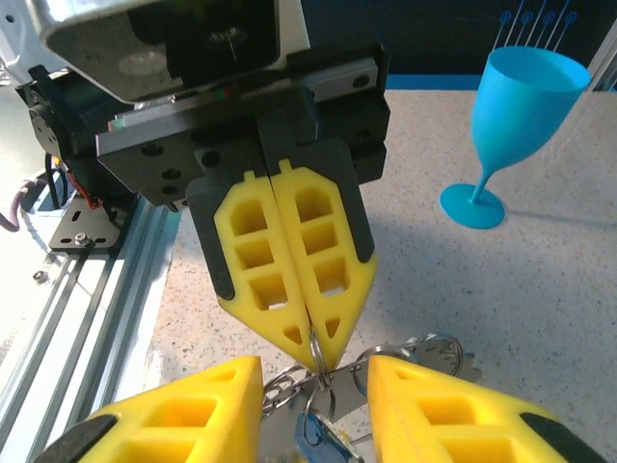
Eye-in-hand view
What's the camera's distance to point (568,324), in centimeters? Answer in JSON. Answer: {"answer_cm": 34.4}
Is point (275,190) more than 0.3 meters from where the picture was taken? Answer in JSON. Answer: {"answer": false}
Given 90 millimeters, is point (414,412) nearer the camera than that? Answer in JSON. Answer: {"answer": true}
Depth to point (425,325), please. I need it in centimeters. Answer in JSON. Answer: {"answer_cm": 34.1}
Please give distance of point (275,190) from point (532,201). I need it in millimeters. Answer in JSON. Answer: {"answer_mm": 436}
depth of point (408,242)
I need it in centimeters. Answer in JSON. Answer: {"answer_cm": 40.5}
